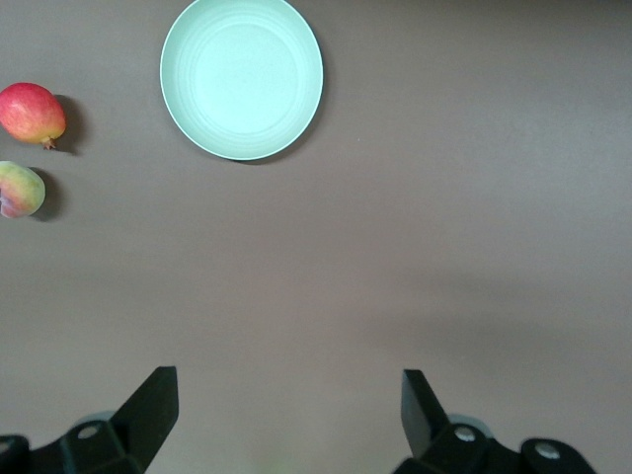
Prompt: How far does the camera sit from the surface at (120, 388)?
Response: 644 millimetres

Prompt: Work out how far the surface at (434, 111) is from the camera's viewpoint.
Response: 549 millimetres

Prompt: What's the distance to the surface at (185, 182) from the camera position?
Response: 581 millimetres

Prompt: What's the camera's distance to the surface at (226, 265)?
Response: 600 millimetres

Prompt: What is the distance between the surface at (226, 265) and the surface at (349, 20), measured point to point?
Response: 401 millimetres

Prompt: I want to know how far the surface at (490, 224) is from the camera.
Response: 572 millimetres

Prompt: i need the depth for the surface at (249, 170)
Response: 573 millimetres

